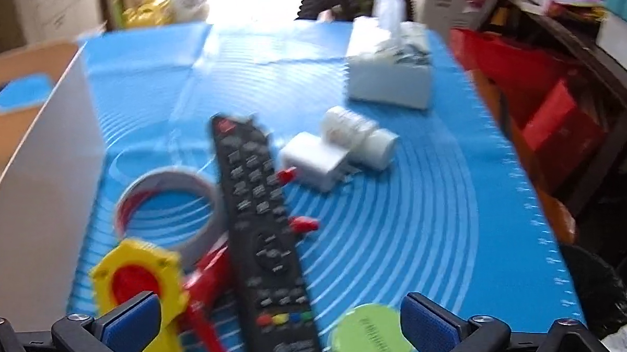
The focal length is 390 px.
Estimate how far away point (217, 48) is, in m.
0.492
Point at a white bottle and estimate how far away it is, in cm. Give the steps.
Location: (370, 145)
Edges: (321, 123), (393, 154)
Size in the image = √((393 − 321)² + (154 − 123)²) = 78 px
True size ≈ 6.4 cm
Distance = focal length × true size / size in the image = 390 × 6.4 / 78 = 32.0 cm
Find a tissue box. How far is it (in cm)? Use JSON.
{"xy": [381, 76], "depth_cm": 36.7}
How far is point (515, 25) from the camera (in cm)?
97.8
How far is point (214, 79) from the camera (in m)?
0.434
